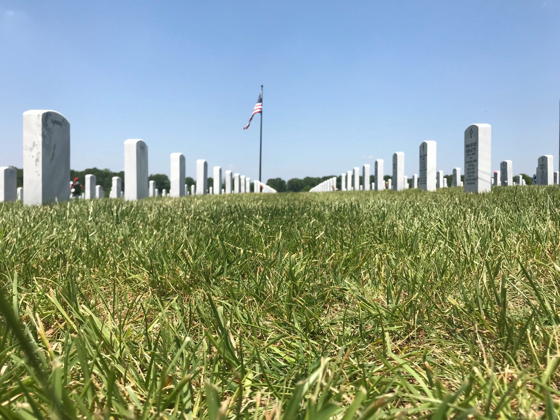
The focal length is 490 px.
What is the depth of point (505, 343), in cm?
167.1
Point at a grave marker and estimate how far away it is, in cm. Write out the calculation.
Position in the image: (45, 156)
Edge pixels: (44, 110), (46, 201)
Span in pixels = √((46 − 44)² + (201 − 110)²) = 91 px
True span ≈ 63.0 cm
Distance = focal length × true span / span in pixels = 490 × 63.0 / 91 = 339.2 cm
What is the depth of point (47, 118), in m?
3.322
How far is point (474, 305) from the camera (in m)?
1.726
